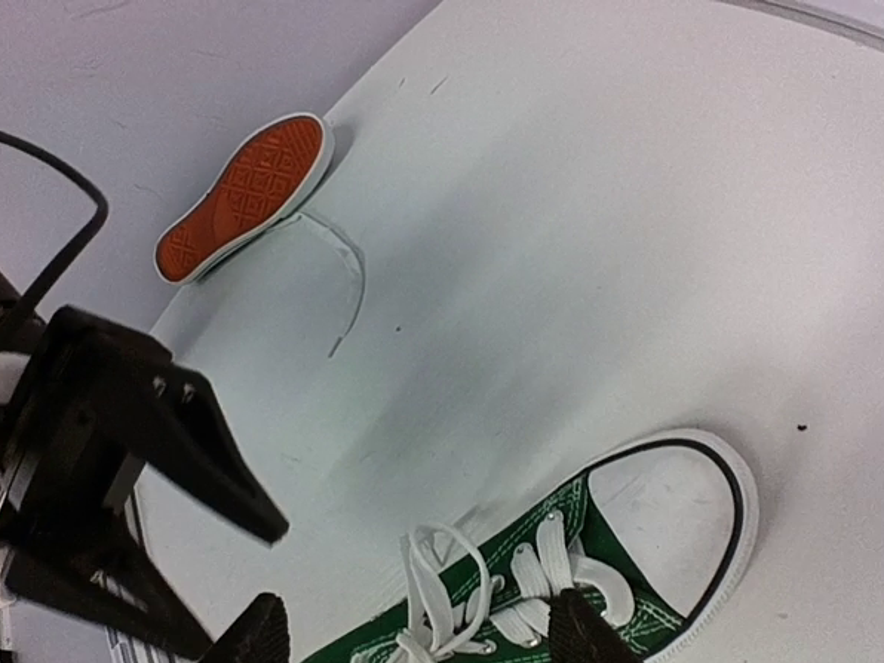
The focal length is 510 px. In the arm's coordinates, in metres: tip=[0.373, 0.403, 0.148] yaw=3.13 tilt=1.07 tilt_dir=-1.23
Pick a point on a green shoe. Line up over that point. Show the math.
Green shoe: pixel (648, 533)
Spot straight below the gripper: (600, 603)
Gap right in the image ~ 0.031 m
Gap up in the image ~ 0.023 m
Image right, in the arm's axes = (cos(yaw), sin(yaw)) = (cos(3.13), sin(3.13)) = (-1.000, 0.012)
Image up, in the arm's axes = (-sin(yaw), cos(yaw)) = (-0.012, -1.000)
Move = gap right * image right + gap up * image up = 0.031 * (-1.000, 0.012) + 0.023 * (-0.012, -1.000) = (-0.031, -0.023) m
New position = tip + move = (0.373, 0.403) + (-0.031, -0.023) = (0.342, 0.380) m
Distance to move = sqrt((-0.031)**2 + (-0.023)**2) = 0.039 m
Already lined up (within 0.02 m)? 0.039 >= 0.02, so no
